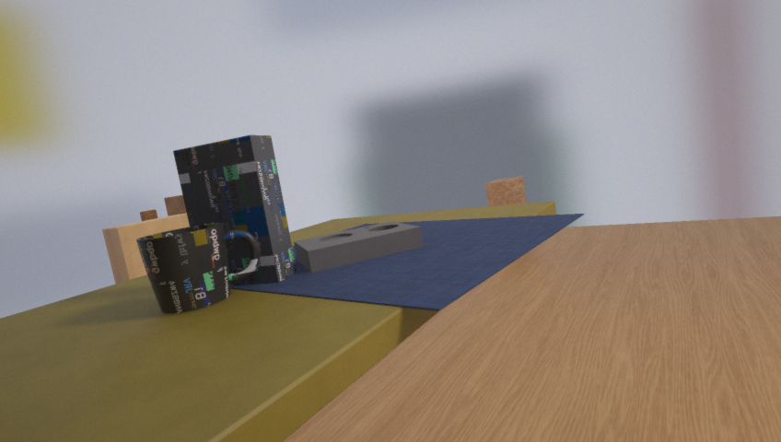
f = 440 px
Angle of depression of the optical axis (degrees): 7
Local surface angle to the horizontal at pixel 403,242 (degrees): 90
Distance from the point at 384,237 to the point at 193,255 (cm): 23
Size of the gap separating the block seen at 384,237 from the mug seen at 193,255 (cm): 6
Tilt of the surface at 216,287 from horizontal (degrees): 83
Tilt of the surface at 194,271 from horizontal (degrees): 84
